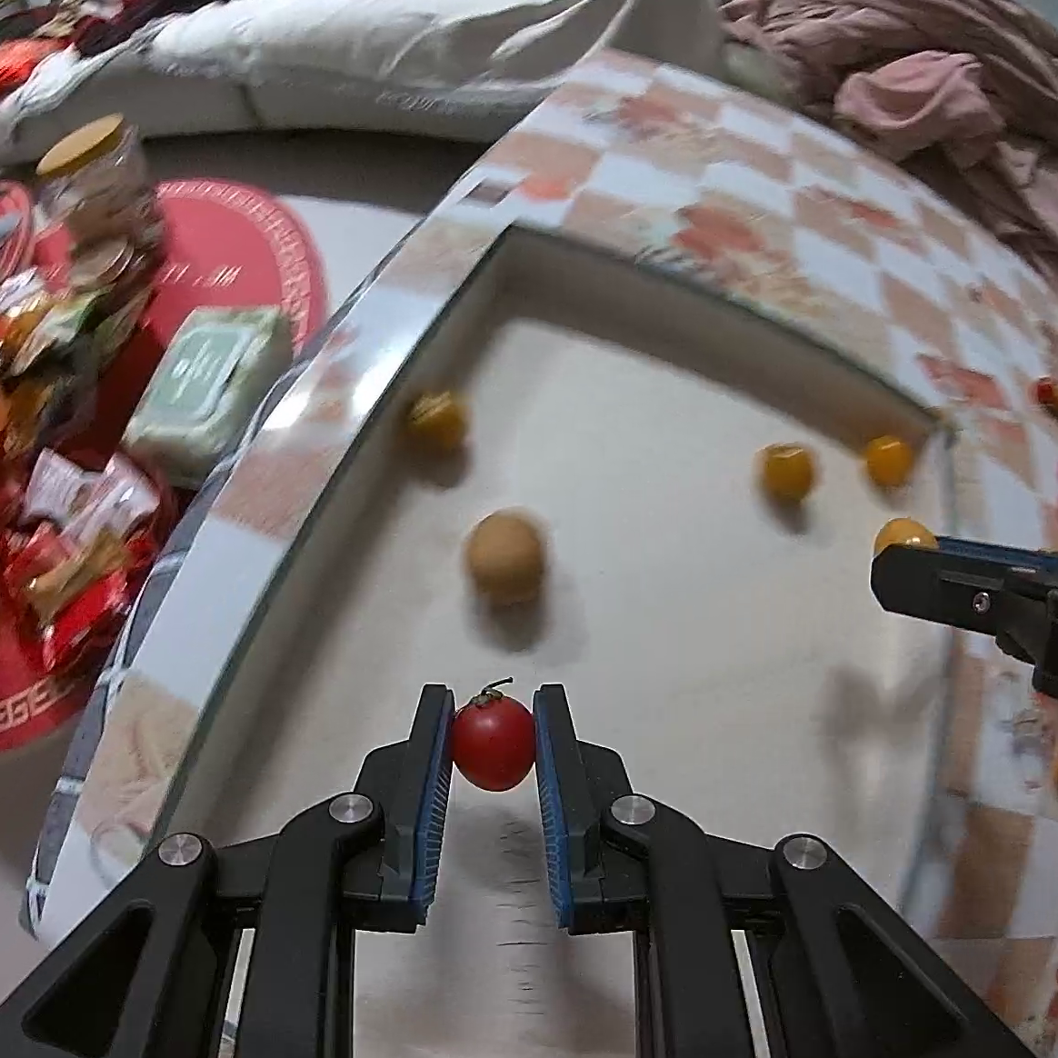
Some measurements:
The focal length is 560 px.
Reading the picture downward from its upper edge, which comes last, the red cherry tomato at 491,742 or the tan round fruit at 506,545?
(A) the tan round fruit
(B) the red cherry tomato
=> (B)
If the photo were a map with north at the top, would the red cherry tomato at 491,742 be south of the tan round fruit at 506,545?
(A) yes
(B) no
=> (A)
